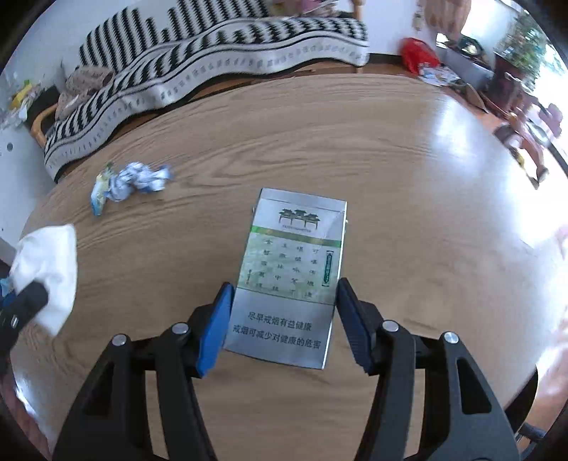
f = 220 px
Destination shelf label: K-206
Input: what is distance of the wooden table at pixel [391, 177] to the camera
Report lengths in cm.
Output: approx. 19.6 cm
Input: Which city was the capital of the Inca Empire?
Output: Cusco
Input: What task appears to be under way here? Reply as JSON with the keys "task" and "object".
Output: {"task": "grasping or releasing an object on a table", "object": "small white and green printed box"}
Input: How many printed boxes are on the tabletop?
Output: Just one
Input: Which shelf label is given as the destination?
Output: The destination shelf label is K-206.
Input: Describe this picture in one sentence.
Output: A gripper's two fingers are on either side of a small white and green printed box on a wooden table, with crumpled items to the left and a striped cover in the background.
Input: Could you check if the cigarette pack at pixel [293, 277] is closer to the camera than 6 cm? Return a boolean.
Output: false
